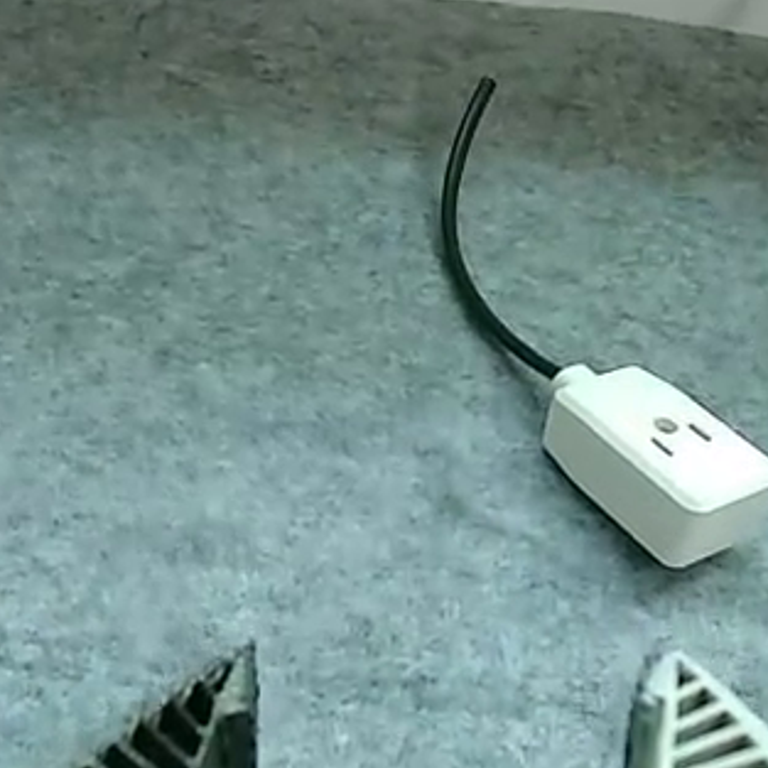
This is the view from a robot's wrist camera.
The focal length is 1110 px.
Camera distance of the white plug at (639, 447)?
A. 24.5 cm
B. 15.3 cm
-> A.
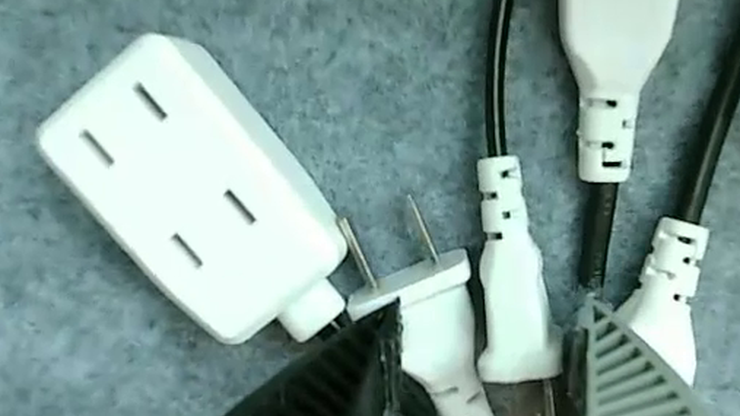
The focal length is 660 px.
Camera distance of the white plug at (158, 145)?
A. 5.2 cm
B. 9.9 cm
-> B.
